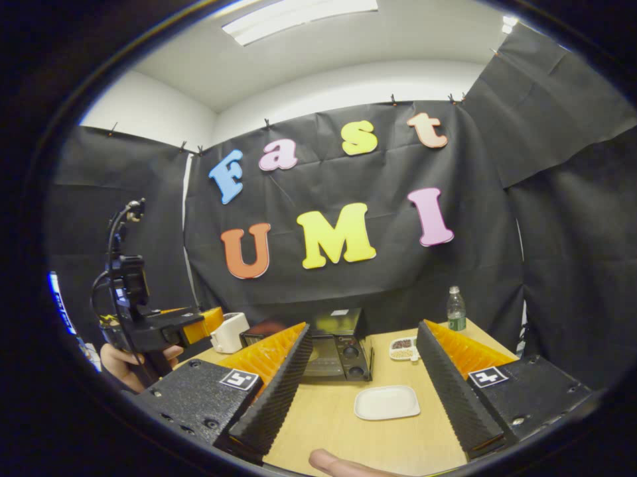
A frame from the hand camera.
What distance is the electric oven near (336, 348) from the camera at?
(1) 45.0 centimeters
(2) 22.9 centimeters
1
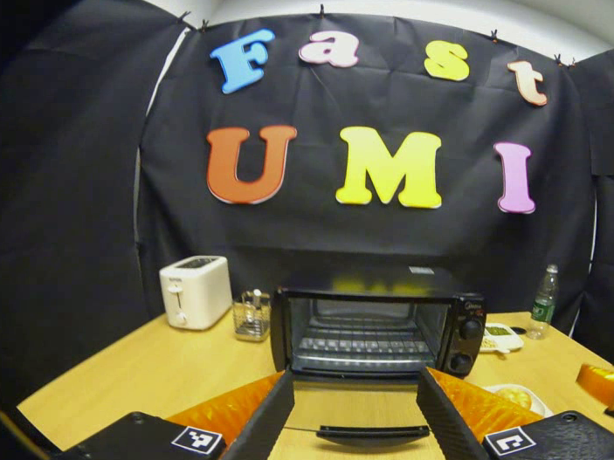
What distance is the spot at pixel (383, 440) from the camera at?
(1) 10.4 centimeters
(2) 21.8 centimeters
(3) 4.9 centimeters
2
